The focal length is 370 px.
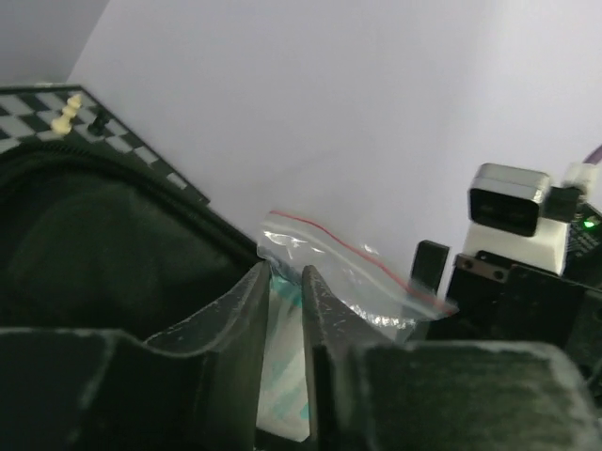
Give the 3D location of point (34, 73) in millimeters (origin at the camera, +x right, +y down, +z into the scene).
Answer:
(-432, -252, 593)

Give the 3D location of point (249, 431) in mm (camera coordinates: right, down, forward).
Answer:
(-14, 56, 101)

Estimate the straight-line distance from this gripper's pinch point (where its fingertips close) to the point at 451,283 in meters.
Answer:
0.164

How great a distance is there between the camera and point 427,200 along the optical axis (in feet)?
2.199

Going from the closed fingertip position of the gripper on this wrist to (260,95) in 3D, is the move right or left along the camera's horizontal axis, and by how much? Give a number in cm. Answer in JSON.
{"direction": "left", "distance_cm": 6.3}

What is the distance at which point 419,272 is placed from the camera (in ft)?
0.827

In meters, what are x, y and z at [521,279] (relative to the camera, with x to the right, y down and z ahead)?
(0.137, 0.032, 0.226)

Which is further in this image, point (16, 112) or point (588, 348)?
point (16, 112)

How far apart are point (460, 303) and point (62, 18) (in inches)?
26.45

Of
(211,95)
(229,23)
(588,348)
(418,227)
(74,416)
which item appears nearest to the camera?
(74,416)

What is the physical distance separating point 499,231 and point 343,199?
0.453 m

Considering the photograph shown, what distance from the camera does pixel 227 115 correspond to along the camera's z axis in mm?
659

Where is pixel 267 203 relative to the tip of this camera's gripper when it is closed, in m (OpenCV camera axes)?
(-0.056, -0.065, 0.568)

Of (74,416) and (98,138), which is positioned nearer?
(74,416)

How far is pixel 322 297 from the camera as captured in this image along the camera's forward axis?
4.15 inches

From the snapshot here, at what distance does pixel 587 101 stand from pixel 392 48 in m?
0.314

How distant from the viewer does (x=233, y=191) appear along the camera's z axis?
0.717m

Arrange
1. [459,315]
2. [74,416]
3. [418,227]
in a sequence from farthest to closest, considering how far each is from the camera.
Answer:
[418,227] > [459,315] > [74,416]

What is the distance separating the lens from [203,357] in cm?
5.5

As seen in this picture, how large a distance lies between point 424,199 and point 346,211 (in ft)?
0.472

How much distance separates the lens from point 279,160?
679 millimetres

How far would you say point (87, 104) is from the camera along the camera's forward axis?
0.647 metres

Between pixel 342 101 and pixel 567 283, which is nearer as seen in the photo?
pixel 567 283

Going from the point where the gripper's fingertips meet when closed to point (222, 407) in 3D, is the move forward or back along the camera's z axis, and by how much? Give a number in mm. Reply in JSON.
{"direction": "back", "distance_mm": 83}

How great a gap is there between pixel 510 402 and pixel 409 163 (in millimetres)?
656

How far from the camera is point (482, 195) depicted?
0.228 metres

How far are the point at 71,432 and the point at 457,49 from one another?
0.666m
